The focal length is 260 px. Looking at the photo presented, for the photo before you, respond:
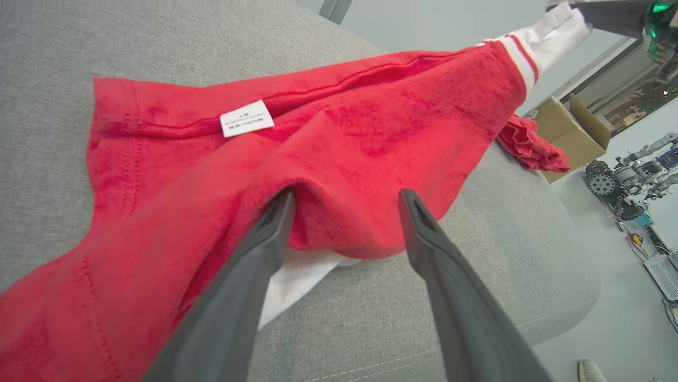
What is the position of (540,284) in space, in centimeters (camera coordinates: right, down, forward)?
(23.7, 11.7, 29.2)

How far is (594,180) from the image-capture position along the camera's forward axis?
83.70 inches

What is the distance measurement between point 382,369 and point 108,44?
0.284m

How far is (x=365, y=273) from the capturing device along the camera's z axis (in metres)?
0.182

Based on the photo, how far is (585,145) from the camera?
101.1 cm

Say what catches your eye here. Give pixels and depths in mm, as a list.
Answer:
- cardboard box (572, 132): 975 mm

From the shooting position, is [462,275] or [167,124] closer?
[462,275]

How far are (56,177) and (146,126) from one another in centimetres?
4.9

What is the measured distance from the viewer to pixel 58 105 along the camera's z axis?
13.4 cm

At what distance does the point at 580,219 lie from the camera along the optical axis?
1.714 m

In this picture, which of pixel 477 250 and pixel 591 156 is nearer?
pixel 477 250

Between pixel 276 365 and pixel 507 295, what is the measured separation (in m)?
0.232

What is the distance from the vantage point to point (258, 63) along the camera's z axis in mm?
234

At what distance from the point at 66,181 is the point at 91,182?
1.0cm

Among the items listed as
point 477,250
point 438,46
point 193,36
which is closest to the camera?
point 193,36

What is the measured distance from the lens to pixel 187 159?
15.6cm

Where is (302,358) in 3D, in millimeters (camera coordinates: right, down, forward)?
(-19, 97, 142)

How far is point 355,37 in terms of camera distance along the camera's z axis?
390mm
